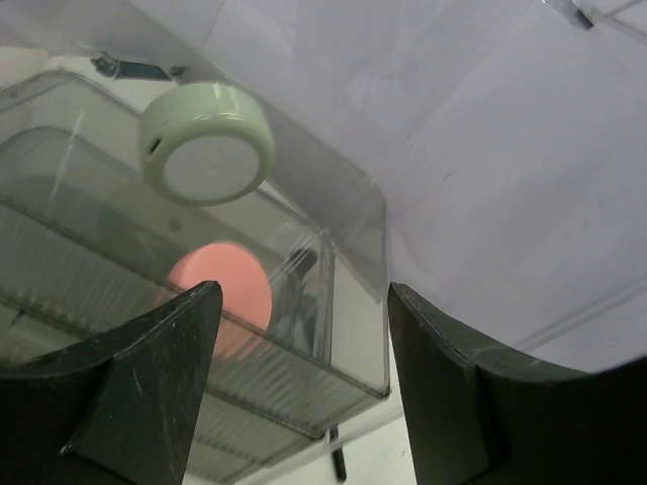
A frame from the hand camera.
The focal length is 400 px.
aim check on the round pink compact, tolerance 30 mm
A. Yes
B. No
B
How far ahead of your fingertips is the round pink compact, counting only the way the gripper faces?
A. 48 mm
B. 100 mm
A
